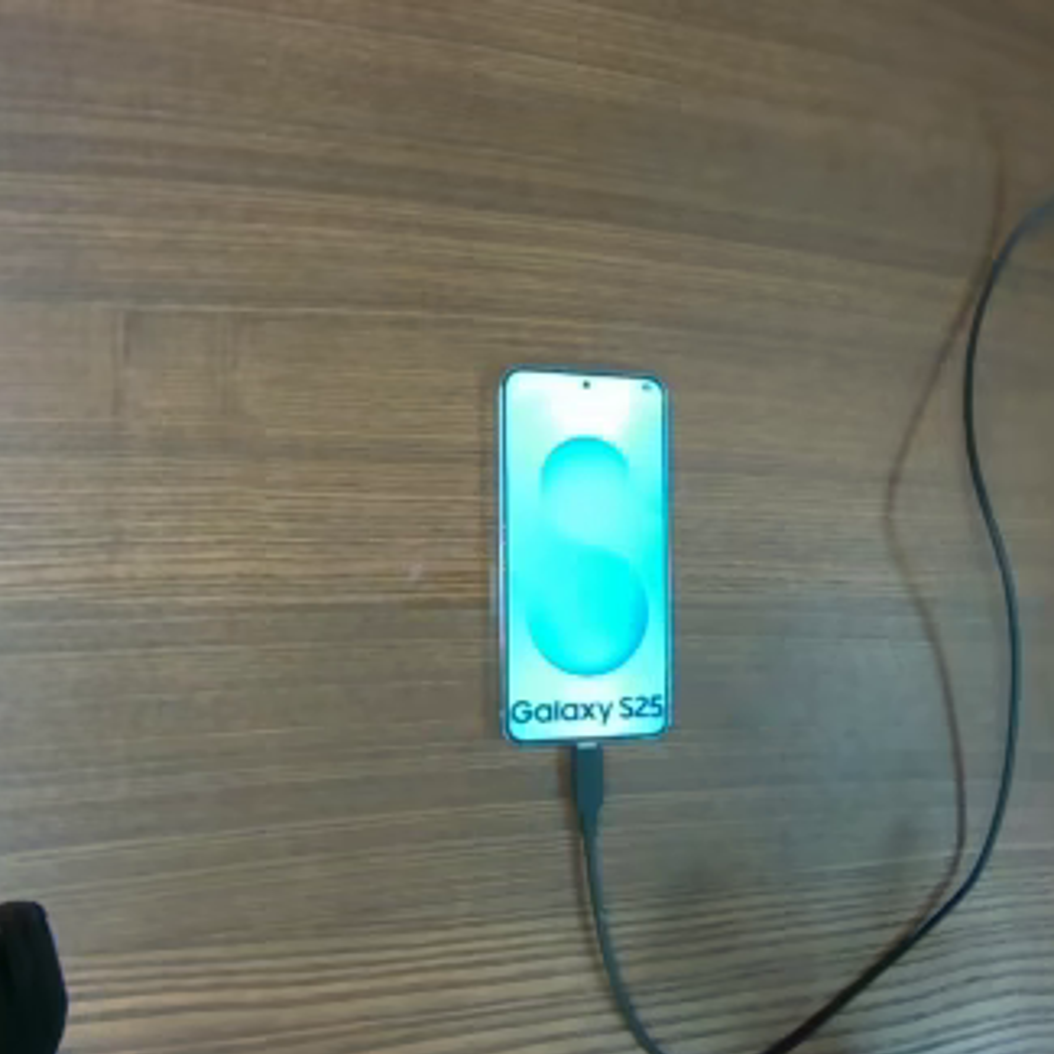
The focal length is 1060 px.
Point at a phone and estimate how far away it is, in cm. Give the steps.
Pixel: (582, 419)
Edge pixels: (585, 374), (585, 741)
Span in the image = 741 - 374 = 367 px
Actual span ≈ 14.5 cm
Depth = focal length × actual span / span in the image = 1060 × 14.5 / 367 = 41.9 cm
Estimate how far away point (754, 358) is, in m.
0.46
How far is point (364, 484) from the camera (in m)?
0.40
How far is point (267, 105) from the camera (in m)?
0.39
